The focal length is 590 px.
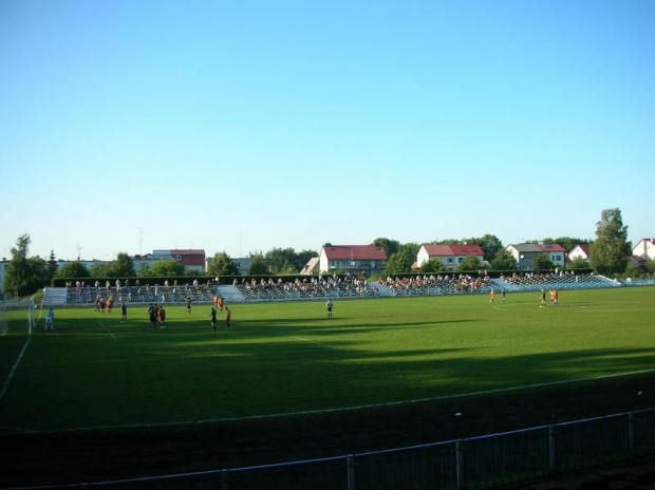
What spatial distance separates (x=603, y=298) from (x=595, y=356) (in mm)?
41319

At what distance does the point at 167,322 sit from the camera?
4147 cm

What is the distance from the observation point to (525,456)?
9578mm

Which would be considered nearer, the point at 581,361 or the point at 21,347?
the point at 581,361

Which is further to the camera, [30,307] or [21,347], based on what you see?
[30,307]

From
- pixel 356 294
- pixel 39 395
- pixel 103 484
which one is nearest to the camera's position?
pixel 103 484

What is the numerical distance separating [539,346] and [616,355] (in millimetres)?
3532

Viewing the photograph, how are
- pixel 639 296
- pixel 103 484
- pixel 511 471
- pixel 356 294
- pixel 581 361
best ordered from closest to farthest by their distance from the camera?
pixel 103 484, pixel 511 471, pixel 581 361, pixel 639 296, pixel 356 294

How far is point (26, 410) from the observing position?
1491cm

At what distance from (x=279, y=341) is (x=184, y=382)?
10.8 meters

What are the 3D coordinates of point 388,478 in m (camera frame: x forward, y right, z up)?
(8.74, 0.90, -3.46)

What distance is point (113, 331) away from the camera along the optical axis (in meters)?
35.9

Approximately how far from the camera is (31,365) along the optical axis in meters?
22.3

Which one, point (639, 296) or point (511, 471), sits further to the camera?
point (639, 296)

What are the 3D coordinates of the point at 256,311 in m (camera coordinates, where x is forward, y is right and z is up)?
(53.59, -6.46, -5.99)

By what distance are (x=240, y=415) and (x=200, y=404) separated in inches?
69.0

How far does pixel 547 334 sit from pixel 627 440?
20076 mm

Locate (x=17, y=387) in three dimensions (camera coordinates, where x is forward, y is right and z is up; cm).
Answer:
(1806, -947, -434)

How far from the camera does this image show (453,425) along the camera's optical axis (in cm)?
1282

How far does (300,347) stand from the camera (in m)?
26.5

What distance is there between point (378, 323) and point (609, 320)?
1372 cm

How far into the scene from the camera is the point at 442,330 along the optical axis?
107ft

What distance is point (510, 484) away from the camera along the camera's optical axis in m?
8.93
